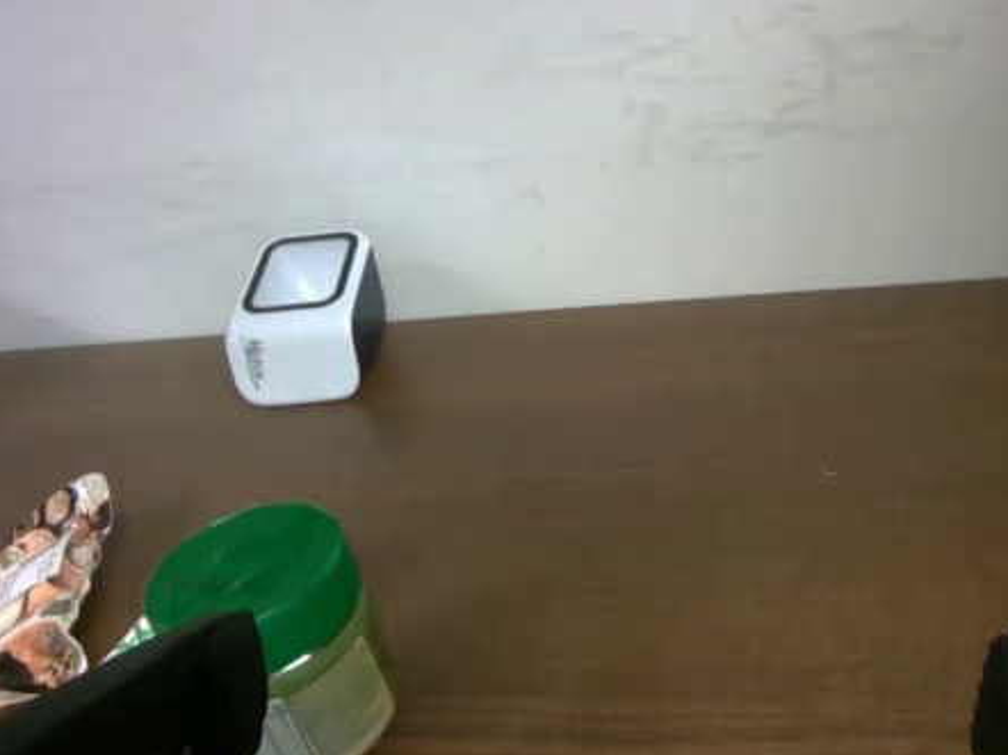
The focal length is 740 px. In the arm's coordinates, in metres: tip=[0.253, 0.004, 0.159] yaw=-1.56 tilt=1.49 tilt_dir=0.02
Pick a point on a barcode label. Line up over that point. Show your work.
Barcode label: at (37, 569)
Where the gripper would land: below the image
Gap right in the image ≈ -0.303 m
Gap up in the image ≈ 0.203 m
Image right, in the arm's axes = (cos(yaw), sin(yaw)) = (cos(-1.56), sin(-1.56)) = (0.011, -1.000)
Image up, in the arm's axes = (-sin(yaw), cos(yaw)) = (1.000, 0.011)
Move = gap right × image right + gap up × image up = -0.303 × (0.011, -1.000) + 0.203 × (1.000, 0.011) = (0.200, 0.305) m
Goal = tip + move = (0.253, 0.004) + (0.200, 0.305) = (0.453, 0.309) m
Distance to move = √(0.200² + 0.305²) = 0.365 m
Lined up to begin with (within 0.02 m)? 0.365 ≥ 0.02, so no
